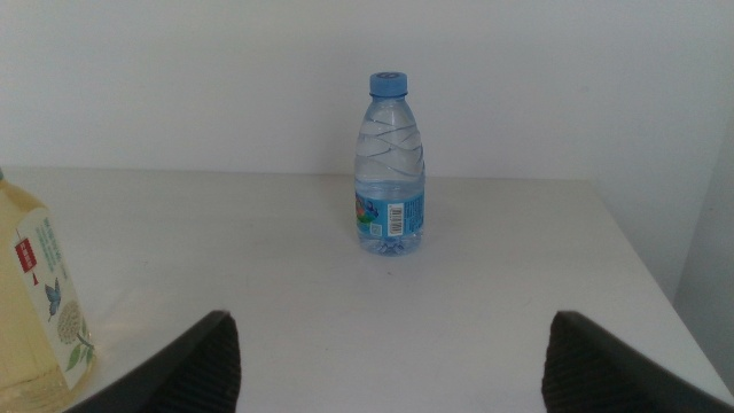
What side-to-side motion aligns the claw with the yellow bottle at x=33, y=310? Measured left/right from the fingertips, the yellow bottle at x=33, y=310 sits 7.9in to the left.
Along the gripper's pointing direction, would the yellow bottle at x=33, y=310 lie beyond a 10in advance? No
